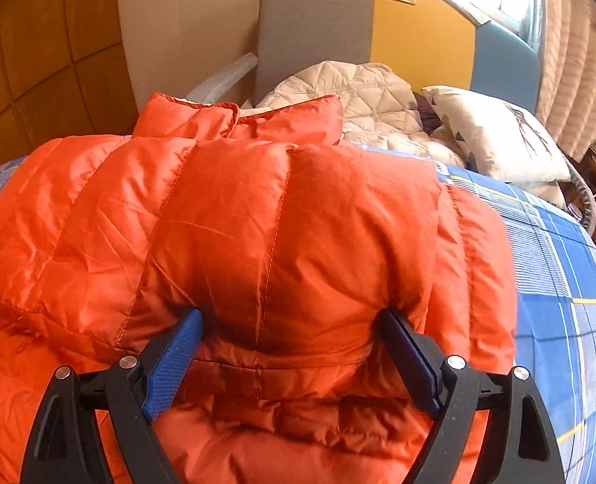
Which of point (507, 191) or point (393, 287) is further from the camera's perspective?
point (507, 191)

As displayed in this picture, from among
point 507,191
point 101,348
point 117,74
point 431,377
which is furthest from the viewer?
point 117,74

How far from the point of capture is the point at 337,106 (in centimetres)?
22.7

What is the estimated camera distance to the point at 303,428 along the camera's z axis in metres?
0.095

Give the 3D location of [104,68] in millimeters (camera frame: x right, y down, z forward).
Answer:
(-1030, -937, 841)

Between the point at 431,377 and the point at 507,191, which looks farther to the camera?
the point at 507,191

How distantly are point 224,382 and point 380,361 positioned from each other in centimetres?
7.0

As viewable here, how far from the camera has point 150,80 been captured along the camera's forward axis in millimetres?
1100

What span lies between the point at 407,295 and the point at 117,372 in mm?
114

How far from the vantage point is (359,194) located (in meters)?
0.102

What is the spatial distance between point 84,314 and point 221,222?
0.089m

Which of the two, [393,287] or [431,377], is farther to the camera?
[393,287]

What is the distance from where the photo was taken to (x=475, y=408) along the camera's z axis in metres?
0.047

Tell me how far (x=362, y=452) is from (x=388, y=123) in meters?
0.716

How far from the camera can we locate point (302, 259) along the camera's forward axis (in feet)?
0.323

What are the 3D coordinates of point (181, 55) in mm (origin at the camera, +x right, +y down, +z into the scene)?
(-601, -982, 982)

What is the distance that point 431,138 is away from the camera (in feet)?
1.997

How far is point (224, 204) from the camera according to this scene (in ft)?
0.367

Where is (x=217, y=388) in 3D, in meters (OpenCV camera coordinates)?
(-0.038, 0.070, 0.104)

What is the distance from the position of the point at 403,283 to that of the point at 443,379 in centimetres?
4.3

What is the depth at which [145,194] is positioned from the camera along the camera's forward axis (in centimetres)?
12.3

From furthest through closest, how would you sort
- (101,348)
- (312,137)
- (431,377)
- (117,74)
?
(117,74)
(312,137)
(101,348)
(431,377)
